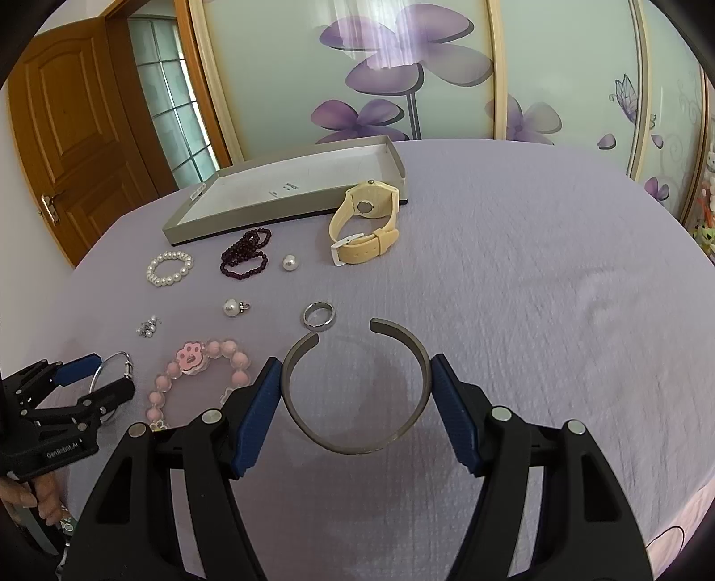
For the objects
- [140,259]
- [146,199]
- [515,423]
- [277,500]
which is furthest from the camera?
[146,199]

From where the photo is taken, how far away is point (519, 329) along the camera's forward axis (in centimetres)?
14.9

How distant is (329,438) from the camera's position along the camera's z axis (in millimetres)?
124

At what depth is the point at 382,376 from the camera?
5.70 inches

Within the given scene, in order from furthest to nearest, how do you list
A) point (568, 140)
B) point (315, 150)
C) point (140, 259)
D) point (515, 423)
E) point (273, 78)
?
point (568, 140)
point (273, 78)
point (315, 150)
point (140, 259)
point (515, 423)

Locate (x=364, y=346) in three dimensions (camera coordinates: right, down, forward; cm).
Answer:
(0.4, 3.3, 16.0)

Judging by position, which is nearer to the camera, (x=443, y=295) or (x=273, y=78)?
(x=443, y=295)

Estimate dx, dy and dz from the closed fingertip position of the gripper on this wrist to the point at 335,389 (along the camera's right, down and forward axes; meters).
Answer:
(-0.013, 0.018, 0.014)

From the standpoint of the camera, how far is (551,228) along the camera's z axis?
21.4cm

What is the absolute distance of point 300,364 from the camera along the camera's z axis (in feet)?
0.517

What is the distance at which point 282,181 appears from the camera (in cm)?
36.5

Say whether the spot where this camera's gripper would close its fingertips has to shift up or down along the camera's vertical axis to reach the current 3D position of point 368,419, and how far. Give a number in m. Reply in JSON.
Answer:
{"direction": "down", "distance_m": 0.029}

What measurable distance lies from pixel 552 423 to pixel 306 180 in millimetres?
372

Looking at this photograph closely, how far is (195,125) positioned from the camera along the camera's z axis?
75.76 inches

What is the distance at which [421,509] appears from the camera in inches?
3.61

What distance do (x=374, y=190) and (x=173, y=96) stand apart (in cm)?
258.3

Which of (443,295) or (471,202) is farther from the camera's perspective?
(471,202)

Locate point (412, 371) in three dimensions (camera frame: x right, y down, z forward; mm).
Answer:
(30, 44, 144)

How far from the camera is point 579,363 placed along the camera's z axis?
122 millimetres

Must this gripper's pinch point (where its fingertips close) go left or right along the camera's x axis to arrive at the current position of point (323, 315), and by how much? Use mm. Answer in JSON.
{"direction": "left", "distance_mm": 23}

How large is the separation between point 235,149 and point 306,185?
57.5 cm

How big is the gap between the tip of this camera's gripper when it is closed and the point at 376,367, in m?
0.024

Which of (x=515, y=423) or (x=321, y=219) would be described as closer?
(x=515, y=423)

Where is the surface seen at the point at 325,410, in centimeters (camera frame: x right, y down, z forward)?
(-1.7, 6.3, 13.5)

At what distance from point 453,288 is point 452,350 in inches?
1.94

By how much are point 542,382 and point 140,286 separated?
1.258 ft

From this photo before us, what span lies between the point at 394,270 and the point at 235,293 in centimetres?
12.9
